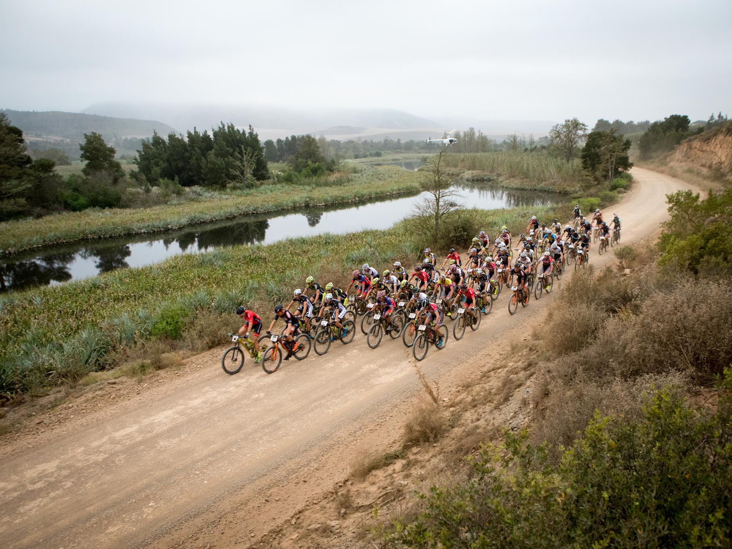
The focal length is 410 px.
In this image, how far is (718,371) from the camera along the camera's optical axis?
6070mm

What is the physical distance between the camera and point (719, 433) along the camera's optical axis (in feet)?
11.8

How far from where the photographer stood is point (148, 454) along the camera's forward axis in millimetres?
8055

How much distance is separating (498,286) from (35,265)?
33.7 m

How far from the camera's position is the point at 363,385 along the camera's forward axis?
10.1m

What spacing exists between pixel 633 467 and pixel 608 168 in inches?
2077

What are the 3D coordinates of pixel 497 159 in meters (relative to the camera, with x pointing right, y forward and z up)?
(25.46, 77.93, 22.31)

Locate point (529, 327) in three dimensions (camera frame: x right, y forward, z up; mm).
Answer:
(5225, 12785, -1686)

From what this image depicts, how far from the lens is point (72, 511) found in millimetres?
6777

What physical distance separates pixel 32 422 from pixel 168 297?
8.82m

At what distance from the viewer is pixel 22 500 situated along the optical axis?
23.3 ft

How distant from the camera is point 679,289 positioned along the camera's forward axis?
290 inches

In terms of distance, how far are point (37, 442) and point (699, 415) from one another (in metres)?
11.3

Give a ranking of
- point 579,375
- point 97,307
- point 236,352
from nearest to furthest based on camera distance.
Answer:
point 579,375 → point 236,352 → point 97,307

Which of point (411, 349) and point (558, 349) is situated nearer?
point (558, 349)

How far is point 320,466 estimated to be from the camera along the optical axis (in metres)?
7.56

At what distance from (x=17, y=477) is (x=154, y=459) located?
91.7 inches

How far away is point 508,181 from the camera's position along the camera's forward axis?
228 ft

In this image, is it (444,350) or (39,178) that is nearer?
(444,350)

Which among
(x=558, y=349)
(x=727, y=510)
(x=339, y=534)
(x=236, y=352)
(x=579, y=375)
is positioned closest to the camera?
(x=727, y=510)

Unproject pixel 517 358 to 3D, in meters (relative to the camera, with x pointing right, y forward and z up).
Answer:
(3.88, 10.32, -2.15)

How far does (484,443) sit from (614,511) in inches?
137
